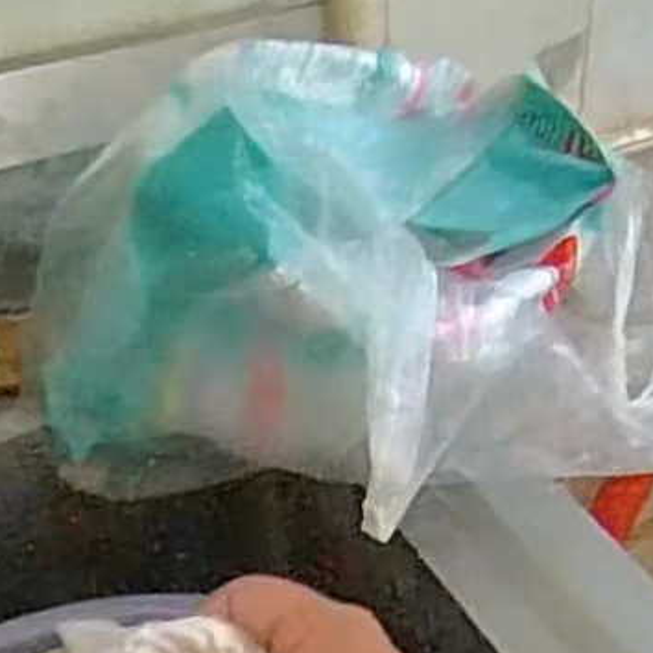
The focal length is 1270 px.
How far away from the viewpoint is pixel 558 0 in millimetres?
790

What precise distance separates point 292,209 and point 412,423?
10.0 cm

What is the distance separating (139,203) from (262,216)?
53 mm

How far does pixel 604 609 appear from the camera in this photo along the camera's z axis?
49.6 centimetres

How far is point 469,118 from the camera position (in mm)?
592

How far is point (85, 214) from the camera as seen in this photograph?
51.4cm

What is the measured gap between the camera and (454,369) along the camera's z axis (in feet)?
1.68

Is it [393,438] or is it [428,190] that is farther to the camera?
[428,190]

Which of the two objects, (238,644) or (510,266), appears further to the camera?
(510,266)

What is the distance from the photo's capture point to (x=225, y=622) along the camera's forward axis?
0.40 metres

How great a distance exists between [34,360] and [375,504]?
18.6 cm

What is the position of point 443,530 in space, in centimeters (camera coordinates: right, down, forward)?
(5.1, 8.9, 54.7)

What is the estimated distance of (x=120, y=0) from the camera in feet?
2.14

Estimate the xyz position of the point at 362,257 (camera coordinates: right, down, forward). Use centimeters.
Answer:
(1.4, -2.6, 47.8)

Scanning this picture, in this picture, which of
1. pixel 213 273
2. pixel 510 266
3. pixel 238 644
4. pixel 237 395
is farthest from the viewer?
pixel 510 266

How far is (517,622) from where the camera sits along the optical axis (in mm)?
504

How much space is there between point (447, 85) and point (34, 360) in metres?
0.23

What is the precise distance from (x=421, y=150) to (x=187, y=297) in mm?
145

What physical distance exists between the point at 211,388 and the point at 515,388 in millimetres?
135

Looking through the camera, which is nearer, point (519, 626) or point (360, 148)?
point (519, 626)

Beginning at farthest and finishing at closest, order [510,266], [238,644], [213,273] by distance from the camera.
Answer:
[510,266] → [213,273] → [238,644]

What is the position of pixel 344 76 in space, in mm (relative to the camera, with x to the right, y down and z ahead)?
(8, -109, 562)

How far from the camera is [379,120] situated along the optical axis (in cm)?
57.2
